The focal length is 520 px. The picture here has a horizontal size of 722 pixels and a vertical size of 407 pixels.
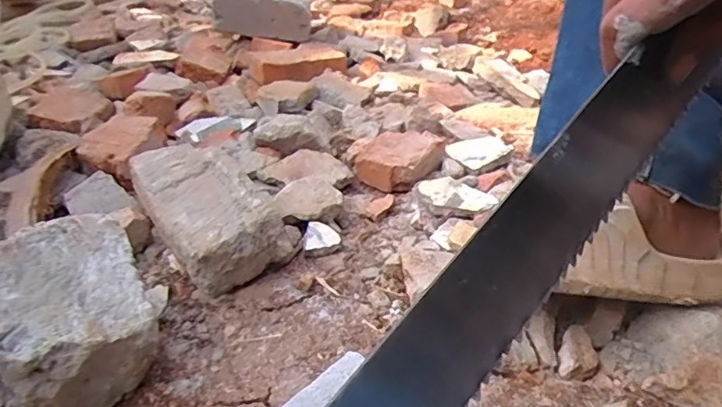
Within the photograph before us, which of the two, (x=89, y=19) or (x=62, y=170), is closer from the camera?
(x=62, y=170)

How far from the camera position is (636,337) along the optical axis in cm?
43.6

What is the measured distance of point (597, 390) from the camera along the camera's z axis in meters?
0.39

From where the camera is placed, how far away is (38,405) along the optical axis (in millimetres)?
321

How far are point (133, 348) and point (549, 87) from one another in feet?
1.34

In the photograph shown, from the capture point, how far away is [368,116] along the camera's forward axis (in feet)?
2.66

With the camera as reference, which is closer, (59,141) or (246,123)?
(59,141)

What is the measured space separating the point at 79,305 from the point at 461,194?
16.01 inches

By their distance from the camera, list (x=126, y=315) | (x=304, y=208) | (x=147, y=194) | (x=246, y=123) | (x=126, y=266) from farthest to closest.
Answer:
(x=246, y=123)
(x=304, y=208)
(x=147, y=194)
(x=126, y=266)
(x=126, y=315)

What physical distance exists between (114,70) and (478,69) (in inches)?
25.08

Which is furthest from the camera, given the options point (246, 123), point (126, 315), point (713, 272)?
point (246, 123)

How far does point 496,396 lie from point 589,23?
0.32m

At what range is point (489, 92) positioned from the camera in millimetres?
927

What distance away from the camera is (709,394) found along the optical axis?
0.36 m

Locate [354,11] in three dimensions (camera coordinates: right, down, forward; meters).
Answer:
(-0.018, -0.513, 1.422)

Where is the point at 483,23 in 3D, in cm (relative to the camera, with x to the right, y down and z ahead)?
(29.0, -42.6, 127.2)

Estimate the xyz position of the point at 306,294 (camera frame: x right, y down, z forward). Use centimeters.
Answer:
(-5.0, 8.3, 47.2)

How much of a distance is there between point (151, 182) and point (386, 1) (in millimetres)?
1154

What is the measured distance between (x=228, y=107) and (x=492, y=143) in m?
0.41

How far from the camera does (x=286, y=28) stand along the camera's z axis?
106.4 cm

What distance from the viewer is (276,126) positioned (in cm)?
68.4

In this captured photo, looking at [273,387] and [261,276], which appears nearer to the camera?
[273,387]

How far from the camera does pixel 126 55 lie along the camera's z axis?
93.9 cm
